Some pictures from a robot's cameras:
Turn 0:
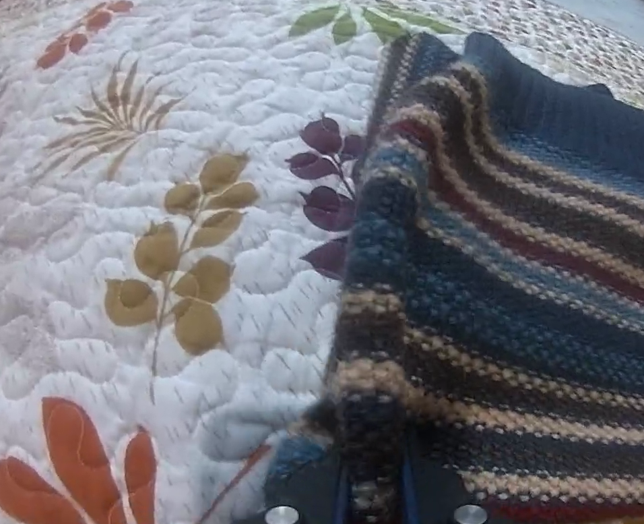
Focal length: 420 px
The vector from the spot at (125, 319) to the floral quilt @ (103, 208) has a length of 6.0 centimeters.
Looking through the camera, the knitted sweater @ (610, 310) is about 13.3 centimeters away.
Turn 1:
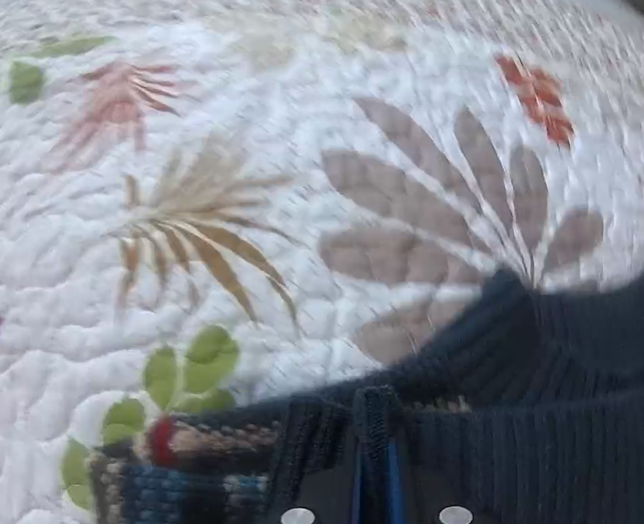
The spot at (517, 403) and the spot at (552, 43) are 34.9 centimeters apart.
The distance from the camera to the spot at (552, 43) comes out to 31.4 centimeters.
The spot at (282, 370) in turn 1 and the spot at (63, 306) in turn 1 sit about 10.0 centimeters from each other.
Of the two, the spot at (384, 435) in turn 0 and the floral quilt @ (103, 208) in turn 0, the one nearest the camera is the spot at (384, 435) in turn 0.
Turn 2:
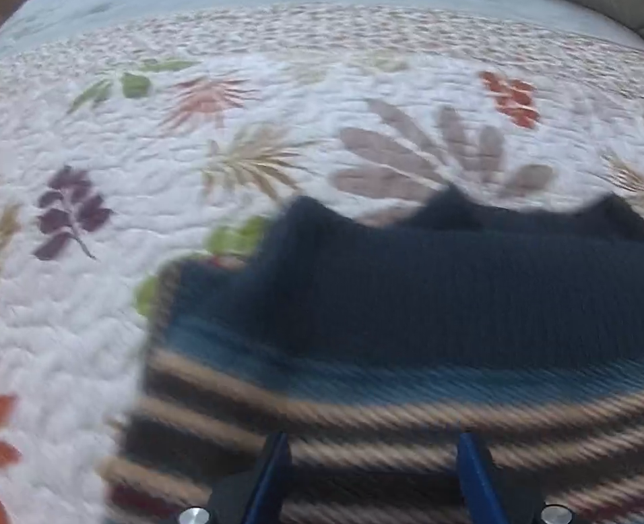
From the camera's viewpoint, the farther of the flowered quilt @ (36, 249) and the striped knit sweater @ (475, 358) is the flowered quilt.
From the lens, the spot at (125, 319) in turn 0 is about 15.4 centimeters away.
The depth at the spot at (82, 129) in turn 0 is 20.5 centimeters.
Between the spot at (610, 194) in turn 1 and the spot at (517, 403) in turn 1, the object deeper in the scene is the spot at (610, 194) in turn 1.
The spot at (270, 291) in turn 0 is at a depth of 16.3 centimeters.
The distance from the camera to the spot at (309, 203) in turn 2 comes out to 22.2 centimeters.
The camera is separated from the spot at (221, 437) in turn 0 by 13.5 centimeters.
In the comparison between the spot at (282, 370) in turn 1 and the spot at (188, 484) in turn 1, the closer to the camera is the spot at (188, 484) in turn 1.
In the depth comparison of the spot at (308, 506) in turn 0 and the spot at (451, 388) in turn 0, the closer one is the spot at (308, 506) in turn 0.
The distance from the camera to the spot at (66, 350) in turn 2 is 20.5 centimeters.
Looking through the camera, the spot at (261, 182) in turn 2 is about 27.4 centimeters away.
